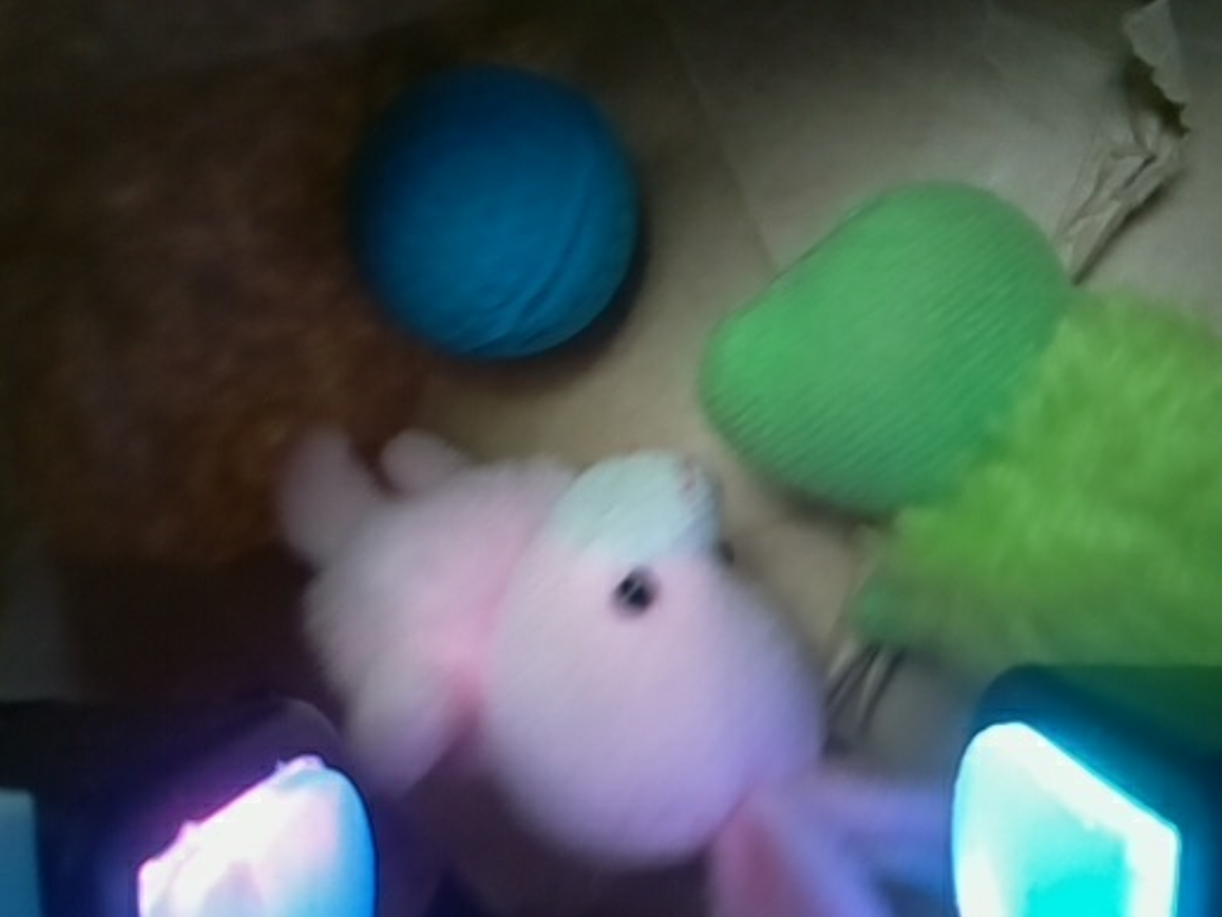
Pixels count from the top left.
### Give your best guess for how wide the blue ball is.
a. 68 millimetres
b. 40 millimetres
b

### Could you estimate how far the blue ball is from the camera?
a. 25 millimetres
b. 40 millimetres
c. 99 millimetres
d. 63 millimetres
c

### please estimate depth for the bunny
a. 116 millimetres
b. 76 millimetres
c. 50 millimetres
b

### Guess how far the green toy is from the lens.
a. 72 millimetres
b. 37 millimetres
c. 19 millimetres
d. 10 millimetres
a

